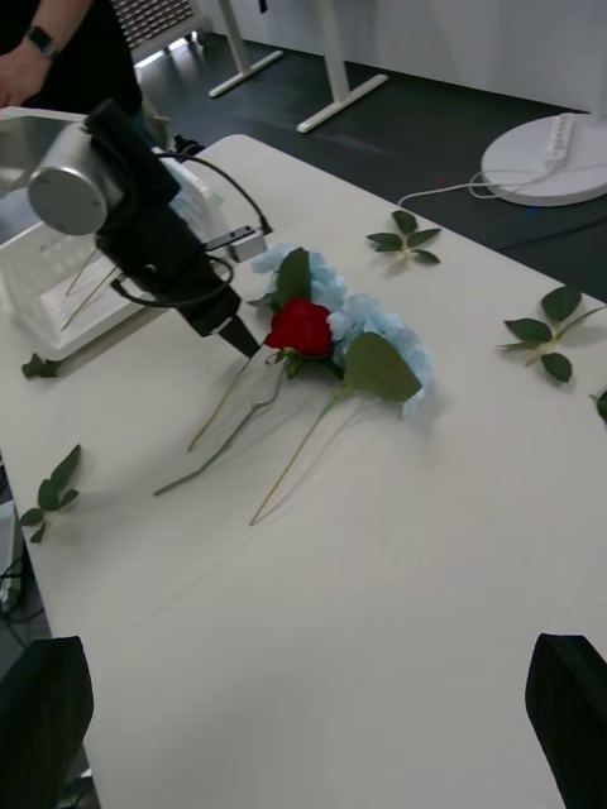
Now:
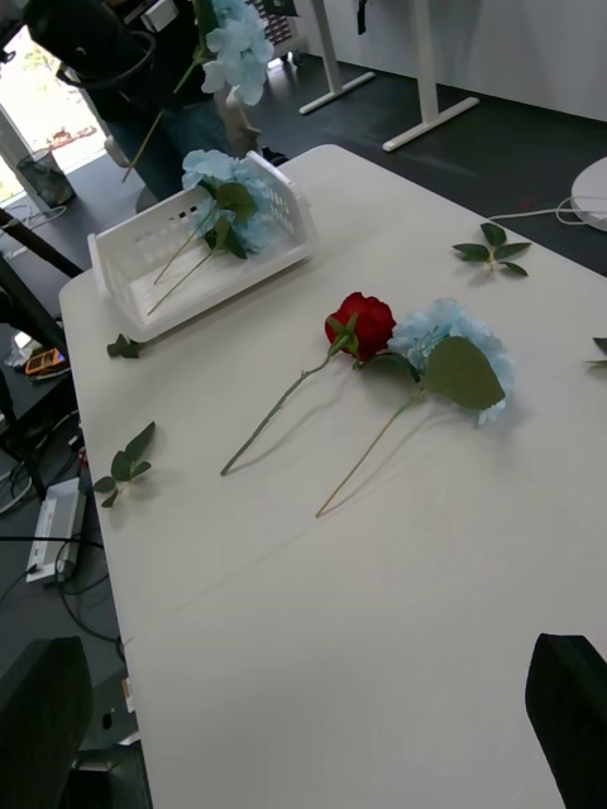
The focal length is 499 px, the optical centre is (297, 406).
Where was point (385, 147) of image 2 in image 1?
[299, 128]
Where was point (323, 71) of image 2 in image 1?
[229, 51]
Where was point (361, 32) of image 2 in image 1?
[263, 10]
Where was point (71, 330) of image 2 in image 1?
out of view
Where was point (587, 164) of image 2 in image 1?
[494, 138]
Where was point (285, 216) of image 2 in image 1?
[196, 215]
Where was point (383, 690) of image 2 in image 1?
[331, 694]
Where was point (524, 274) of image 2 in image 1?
[436, 261]
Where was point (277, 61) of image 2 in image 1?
[181, 41]
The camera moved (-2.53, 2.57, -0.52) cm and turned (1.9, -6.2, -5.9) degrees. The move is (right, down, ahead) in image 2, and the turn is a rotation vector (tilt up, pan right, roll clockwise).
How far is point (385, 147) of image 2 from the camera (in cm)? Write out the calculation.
Same point in image 1: (299, 128)
Lens distortion: small
With the camera's turn undone = (299, 128) rotated by (-1.9, 6.2, 5.9) degrees = (380, 151)
Parallax in x = 380 − 385 = -5 px, too small to triangulate
Estimated depth ≈ 266.4 cm
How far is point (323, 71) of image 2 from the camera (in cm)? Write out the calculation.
Same point in image 1: (229, 51)
Lens distortion: small
With the camera's turn undone = (229, 51) rotated by (-1.9, 6.2, 5.9) degrees = (319, 75)
Parallax in x = 319 − 323 = -4 px, too small to triangulate
Estimated depth ≈ 385.8 cm
